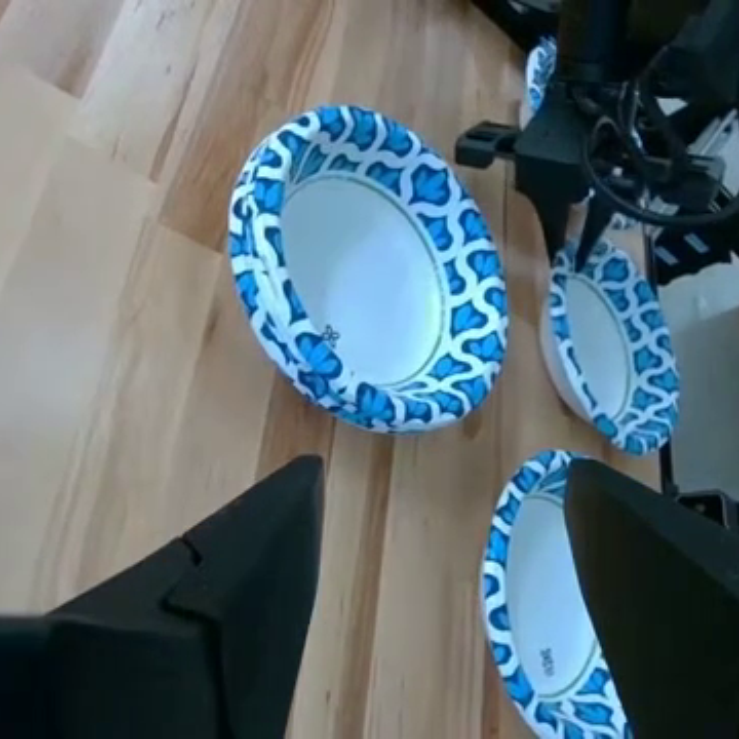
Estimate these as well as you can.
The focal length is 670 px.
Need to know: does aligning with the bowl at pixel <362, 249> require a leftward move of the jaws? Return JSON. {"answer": true}
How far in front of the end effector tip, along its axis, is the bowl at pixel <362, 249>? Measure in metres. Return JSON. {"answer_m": 0.327}
